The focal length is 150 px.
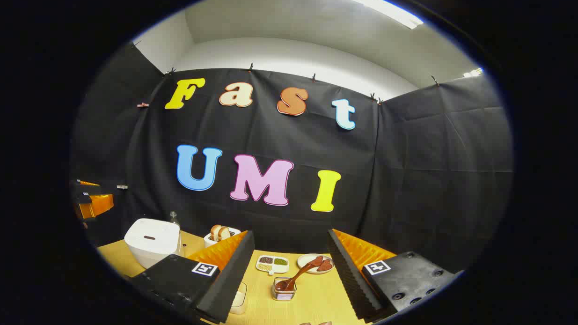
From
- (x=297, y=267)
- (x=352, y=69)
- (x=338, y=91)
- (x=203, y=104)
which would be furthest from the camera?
(x=352, y=69)

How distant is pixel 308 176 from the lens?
95.8cm

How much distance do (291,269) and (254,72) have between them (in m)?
1.49

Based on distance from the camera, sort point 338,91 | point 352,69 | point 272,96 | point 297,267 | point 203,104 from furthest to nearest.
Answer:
point 352,69 → point 338,91 → point 272,96 → point 203,104 → point 297,267

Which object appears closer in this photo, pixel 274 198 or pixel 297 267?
pixel 297 267

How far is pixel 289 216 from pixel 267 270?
17.20 inches

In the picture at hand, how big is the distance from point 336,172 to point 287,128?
1.552ft

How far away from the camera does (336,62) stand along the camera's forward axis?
1371mm

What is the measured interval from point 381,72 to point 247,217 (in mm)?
2541

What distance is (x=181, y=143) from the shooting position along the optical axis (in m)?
0.78

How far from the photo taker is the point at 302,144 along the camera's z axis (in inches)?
38.61

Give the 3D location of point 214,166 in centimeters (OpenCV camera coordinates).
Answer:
(-46.3, 2.3, 85.5)

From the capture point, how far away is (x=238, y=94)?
924 mm

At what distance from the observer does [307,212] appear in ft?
3.05

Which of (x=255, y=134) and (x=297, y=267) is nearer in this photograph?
(x=297, y=267)

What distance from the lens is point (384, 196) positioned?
90.6 cm

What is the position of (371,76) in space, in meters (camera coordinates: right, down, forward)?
(1.086, -1.306, 1.462)

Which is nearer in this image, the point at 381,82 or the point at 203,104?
the point at 203,104

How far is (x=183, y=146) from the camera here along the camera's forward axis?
0.79 m

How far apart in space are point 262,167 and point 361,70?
184.1 centimetres

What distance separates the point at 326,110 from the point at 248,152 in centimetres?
67.2

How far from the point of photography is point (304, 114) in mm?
1024

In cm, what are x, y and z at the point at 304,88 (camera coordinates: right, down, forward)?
(12.6, -67.0, 106.7)
